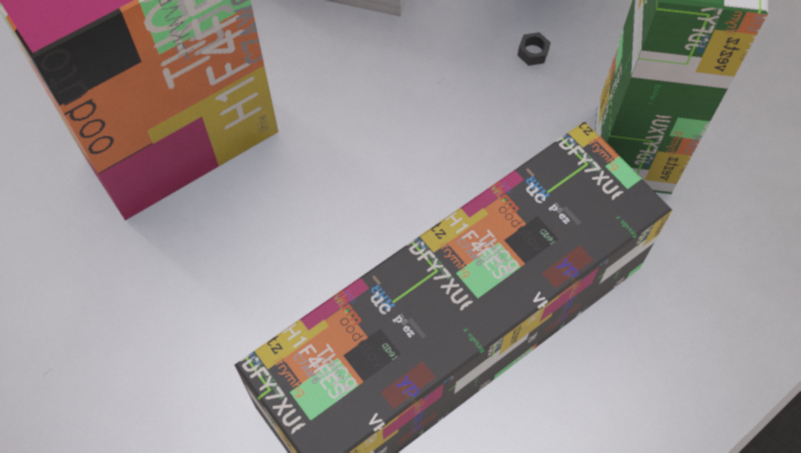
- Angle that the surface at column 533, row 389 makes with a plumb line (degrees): 90°
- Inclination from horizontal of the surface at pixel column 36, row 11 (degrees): 0°
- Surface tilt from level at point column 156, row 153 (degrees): 90°
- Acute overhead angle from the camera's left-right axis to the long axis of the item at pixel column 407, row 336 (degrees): 37°
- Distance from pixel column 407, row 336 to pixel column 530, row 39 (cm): 13 centimetres
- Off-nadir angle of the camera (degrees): 26°
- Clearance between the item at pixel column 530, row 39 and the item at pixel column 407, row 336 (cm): 5 centimetres
